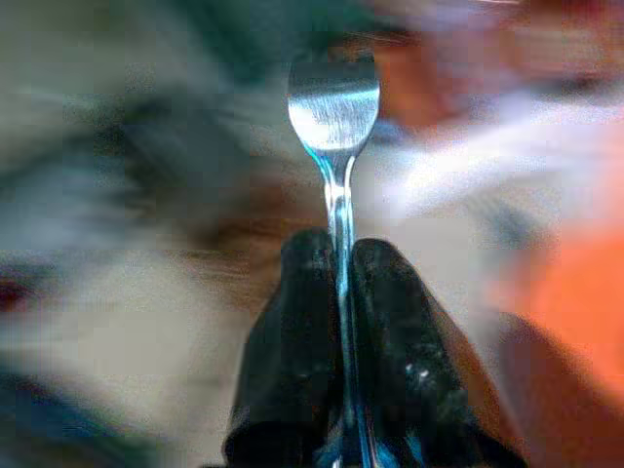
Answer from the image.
Question: The metal fork at (334, 102) is how far from the camera, in metres? Return JSON.
Answer: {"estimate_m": 0.112}

Question: The surface at (346, 78) is how far from the camera, in metres? Return JSON.
Answer: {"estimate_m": 0.115}

Question: The surface at (345, 202) is how far from the camera, in metres? Return JSON.
Answer: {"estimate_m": 0.103}

